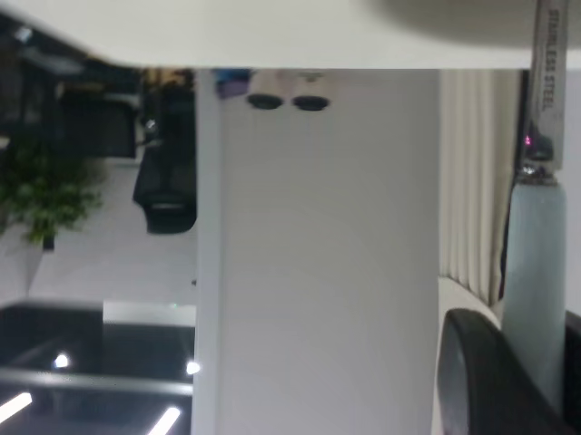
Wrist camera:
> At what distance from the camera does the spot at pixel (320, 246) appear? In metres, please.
1.45 m
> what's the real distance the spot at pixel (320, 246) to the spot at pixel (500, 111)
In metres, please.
0.63 m
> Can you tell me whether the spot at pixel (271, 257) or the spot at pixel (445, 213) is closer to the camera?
the spot at pixel (445, 213)
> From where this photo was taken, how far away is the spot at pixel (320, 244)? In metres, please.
1.45 m
